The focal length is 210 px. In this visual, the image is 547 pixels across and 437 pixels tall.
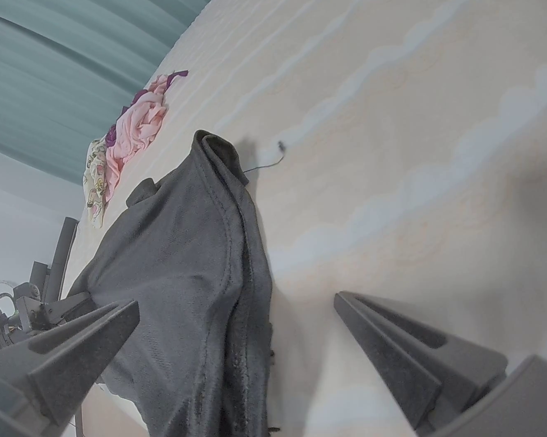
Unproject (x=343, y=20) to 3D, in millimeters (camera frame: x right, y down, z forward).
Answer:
(66, -158, 133)

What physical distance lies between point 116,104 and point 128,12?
2.560ft

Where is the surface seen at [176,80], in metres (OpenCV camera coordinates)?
(-0.230, -0.342, 0.428)

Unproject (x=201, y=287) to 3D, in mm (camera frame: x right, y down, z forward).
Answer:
(-45, 45, 131)

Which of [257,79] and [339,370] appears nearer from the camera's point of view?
[339,370]

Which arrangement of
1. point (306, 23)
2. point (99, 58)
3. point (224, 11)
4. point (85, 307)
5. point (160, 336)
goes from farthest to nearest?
point (99, 58), point (224, 11), point (85, 307), point (306, 23), point (160, 336)

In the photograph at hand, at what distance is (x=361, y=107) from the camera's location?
4.32 inches

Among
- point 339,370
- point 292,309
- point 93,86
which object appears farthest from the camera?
point 93,86

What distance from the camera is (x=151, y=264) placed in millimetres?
173

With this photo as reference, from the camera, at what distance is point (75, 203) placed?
1.94 metres

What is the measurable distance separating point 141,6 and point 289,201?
1.66 meters

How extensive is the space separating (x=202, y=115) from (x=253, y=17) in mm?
195

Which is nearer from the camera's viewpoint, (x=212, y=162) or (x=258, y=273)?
(x=258, y=273)

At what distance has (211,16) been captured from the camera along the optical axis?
18.75 inches

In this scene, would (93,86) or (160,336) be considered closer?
(160,336)

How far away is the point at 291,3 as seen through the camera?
0.628 ft

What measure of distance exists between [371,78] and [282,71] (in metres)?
0.09

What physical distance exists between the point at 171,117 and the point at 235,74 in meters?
0.18

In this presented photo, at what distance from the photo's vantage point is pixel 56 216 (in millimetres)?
1724

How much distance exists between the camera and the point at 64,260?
166.9 centimetres

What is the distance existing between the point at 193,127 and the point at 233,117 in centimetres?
9.2

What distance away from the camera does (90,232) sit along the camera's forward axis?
59.0cm

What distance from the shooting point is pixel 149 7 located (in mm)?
808
